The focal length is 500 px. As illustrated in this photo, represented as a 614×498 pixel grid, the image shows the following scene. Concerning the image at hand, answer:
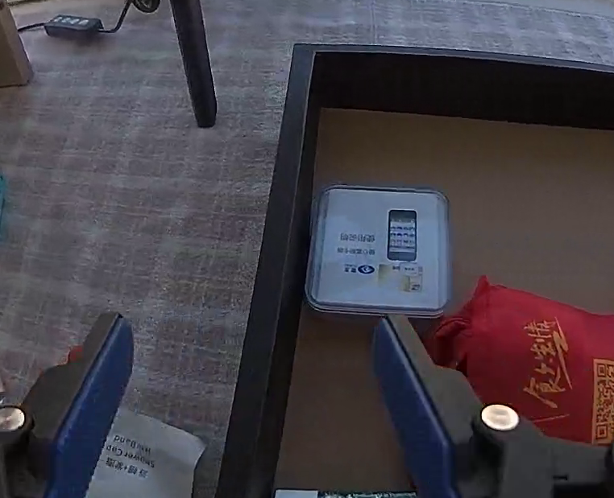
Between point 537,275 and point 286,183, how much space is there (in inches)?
5.66

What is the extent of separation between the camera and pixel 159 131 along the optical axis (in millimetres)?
317

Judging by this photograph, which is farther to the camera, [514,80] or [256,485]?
[514,80]

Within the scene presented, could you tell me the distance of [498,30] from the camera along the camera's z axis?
344 millimetres

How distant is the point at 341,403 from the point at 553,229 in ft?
0.50

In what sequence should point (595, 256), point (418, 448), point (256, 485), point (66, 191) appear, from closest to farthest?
1. point (418, 448)
2. point (256, 485)
3. point (595, 256)
4. point (66, 191)

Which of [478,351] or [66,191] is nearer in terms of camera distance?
[478,351]

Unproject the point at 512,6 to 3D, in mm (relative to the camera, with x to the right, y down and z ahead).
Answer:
(180, -198, 359)

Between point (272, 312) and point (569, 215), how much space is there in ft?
0.61

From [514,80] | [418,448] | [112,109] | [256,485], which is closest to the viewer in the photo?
[418,448]

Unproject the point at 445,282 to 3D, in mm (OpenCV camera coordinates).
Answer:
(65, 17, 226)

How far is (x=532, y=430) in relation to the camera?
0.258ft

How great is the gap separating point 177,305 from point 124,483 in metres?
0.10

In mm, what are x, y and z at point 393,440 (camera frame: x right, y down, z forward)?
(41, 89, 217)

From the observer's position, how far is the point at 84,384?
0.274 feet

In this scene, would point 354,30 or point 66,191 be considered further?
point 354,30

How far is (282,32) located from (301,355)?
0.813 feet

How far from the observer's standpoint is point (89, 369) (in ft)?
0.29

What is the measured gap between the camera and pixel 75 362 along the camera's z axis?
3.54 inches

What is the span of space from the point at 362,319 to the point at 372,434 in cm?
5.7

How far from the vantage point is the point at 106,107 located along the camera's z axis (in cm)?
33.2

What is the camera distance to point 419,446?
0.09 meters

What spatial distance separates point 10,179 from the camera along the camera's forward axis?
0.31 m
